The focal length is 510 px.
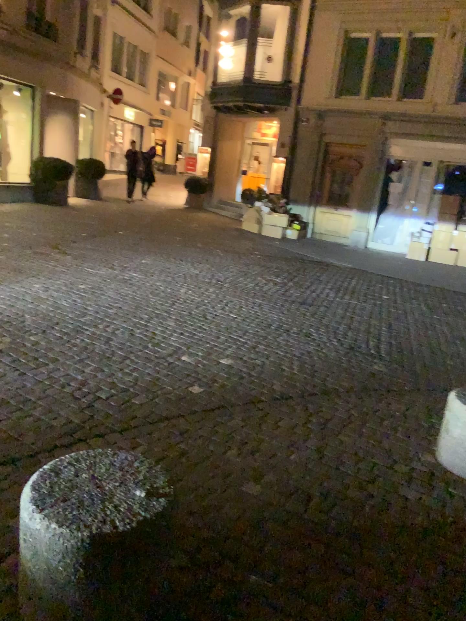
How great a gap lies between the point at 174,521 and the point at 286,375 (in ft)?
7.60

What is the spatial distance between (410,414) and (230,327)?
6.34ft

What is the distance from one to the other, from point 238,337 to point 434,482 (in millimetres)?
2307

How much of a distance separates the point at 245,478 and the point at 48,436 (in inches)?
40.9

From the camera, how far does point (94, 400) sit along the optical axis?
311cm

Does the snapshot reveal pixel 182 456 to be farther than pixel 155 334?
No

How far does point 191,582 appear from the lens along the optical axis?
70.6 inches

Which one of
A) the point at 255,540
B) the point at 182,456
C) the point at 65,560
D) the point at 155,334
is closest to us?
the point at 65,560

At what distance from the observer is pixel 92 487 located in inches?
64.5

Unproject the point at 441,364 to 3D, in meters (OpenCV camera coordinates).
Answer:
(1.92, 0.55, 4.72)

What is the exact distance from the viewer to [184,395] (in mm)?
3357

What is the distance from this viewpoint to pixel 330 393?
3.71 m

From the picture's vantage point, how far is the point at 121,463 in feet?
5.89

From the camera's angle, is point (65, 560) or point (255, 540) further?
point (255, 540)

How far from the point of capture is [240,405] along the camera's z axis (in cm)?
333

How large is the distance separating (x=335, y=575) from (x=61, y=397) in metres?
1.88

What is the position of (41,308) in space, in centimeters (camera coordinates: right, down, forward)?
(-170, 4, 457)

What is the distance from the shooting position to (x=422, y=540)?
7.21ft

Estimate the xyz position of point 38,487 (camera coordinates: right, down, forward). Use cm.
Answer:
(-60, 57, 161)

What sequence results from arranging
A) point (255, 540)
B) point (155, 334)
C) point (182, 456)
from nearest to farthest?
point (255, 540)
point (182, 456)
point (155, 334)

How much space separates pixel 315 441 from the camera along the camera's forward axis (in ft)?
9.71

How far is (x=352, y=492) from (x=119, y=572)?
1.35m
